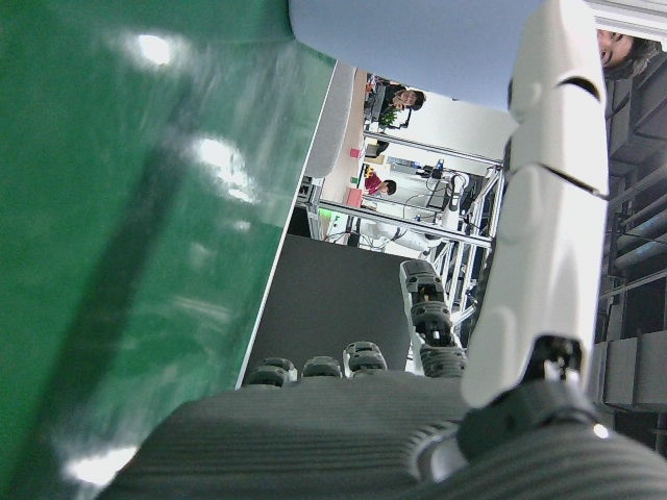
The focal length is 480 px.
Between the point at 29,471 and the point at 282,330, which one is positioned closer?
the point at 29,471

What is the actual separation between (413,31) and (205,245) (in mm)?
103

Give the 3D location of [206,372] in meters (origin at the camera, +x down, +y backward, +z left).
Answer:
(0.049, -0.201, 0.053)

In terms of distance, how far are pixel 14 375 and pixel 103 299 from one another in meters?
0.025

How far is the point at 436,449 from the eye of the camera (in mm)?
76

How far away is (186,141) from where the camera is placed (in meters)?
0.123

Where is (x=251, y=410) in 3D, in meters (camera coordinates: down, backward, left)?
(0.029, -0.089, 0.015)

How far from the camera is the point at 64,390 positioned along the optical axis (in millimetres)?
95

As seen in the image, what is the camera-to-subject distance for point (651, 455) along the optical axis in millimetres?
64

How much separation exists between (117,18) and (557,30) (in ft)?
0.253

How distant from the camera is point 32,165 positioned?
0.234 feet

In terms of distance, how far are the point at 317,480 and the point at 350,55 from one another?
0.537 feet

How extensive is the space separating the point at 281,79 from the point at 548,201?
152 millimetres

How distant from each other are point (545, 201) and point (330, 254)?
0.638 m

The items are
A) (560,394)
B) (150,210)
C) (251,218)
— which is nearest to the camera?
(560,394)

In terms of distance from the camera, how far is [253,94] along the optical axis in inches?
6.65

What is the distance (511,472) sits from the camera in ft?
0.208

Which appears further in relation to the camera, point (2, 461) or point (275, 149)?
point (275, 149)

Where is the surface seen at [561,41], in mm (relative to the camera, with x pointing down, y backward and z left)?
(-38, -85, -40)

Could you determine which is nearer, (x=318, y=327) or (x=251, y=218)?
(x=251, y=218)

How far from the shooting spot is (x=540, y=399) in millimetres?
68

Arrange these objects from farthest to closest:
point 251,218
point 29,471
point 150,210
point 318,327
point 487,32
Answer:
point 318,327 > point 251,218 > point 487,32 > point 150,210 > point 29,471

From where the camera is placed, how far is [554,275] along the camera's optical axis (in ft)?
0.238
